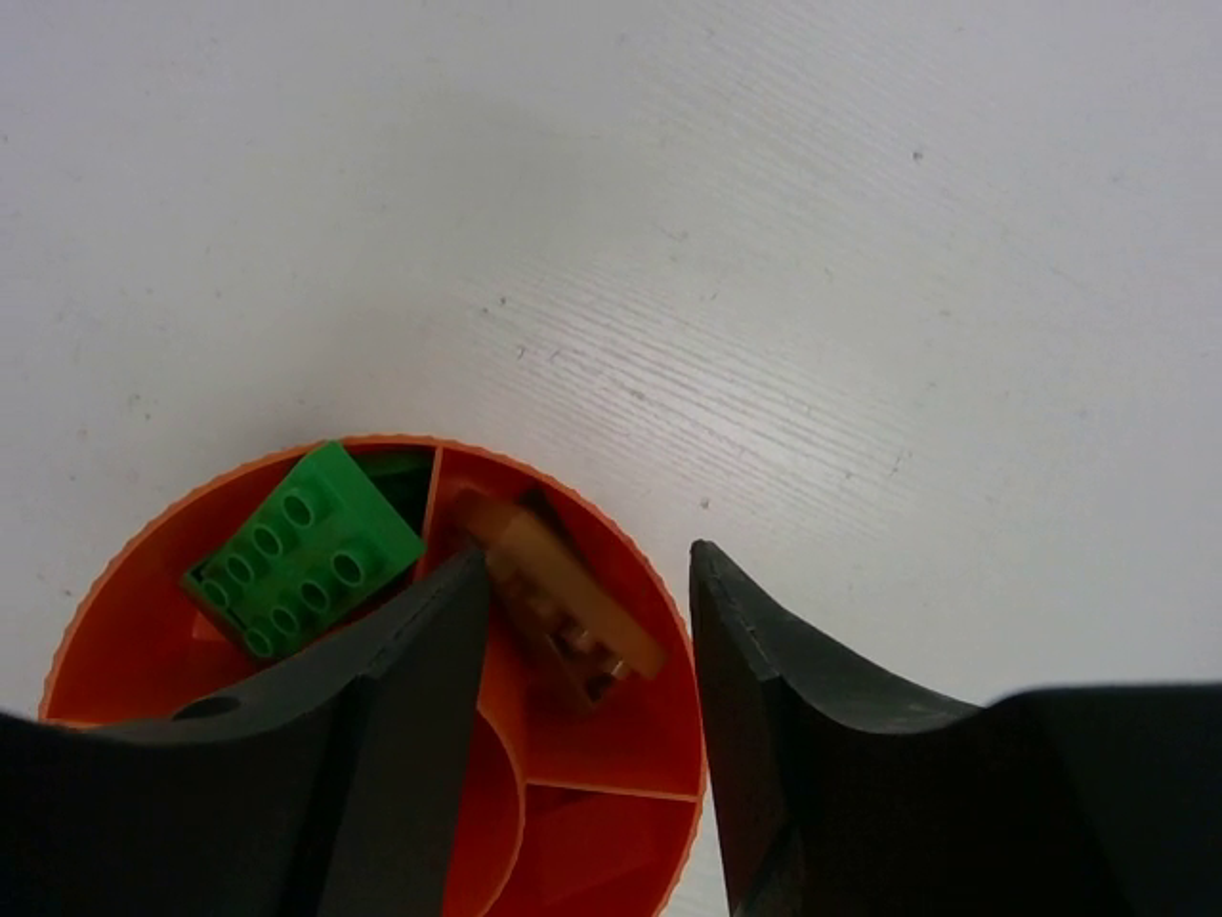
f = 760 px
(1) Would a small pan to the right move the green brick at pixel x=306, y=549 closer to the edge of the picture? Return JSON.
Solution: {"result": "yes"}
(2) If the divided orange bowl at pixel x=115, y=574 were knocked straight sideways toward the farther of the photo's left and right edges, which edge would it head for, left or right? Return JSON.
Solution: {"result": "right"}
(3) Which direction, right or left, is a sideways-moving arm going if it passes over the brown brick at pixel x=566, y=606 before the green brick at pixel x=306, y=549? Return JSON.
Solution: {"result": "left"}
